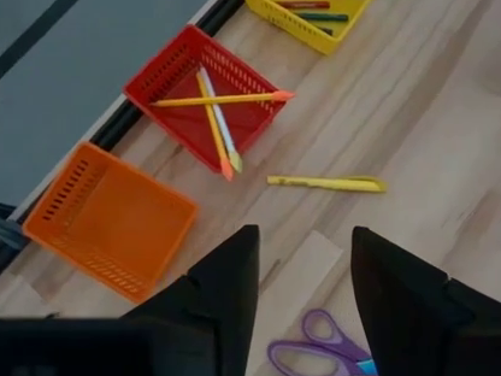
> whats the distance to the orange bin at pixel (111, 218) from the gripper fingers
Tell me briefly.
Around 39.4 cm to the orange bin at pixel (111, 218).
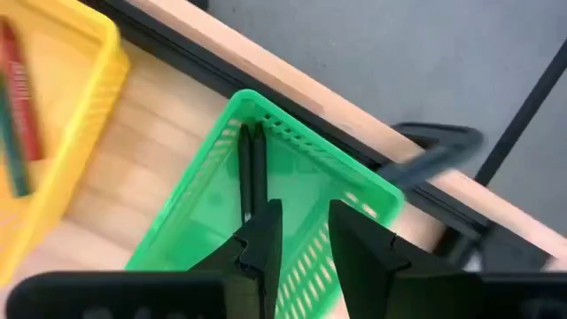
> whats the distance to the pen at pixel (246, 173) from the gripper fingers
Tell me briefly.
Around 9.8 cm to the pen at pixel (246, 173).
